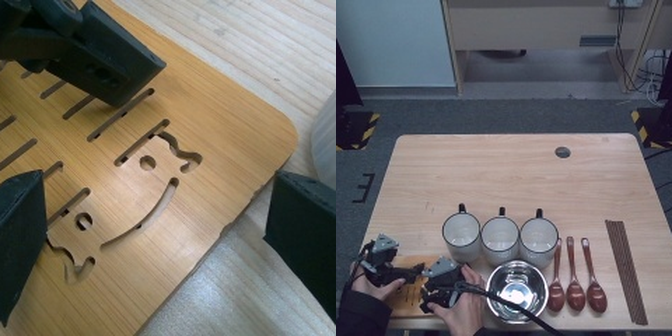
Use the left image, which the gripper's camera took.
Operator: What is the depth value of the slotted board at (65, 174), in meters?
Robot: The depth is 0.109 m.
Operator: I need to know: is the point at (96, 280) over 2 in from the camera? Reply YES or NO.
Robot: YES
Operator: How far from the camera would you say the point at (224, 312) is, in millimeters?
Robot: I'd estimate 107 mm.
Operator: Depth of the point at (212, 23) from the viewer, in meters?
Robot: Looks like 0.171 m.
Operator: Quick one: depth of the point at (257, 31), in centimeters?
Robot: Looks like 17.0 cm.
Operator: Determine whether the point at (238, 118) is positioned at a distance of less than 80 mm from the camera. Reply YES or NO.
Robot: NO
